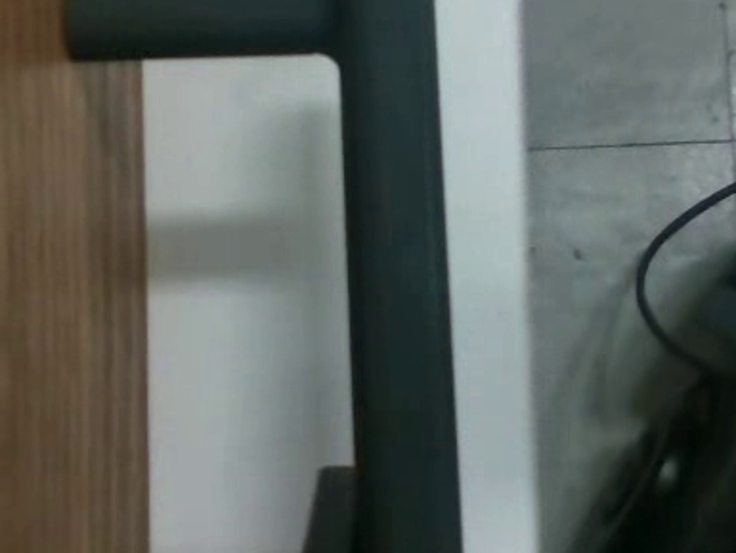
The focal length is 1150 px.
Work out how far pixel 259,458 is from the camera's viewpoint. about 240 millimeters
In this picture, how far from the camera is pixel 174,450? about 242 millimeters
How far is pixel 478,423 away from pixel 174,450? about 63 millimeters
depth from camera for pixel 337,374 about 242 millimeters
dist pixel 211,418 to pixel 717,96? about 659 millimeters
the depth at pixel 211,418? about 242 millimeters
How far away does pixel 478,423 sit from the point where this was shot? about 238 millimeters
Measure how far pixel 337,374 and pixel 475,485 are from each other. about 37 millimeters
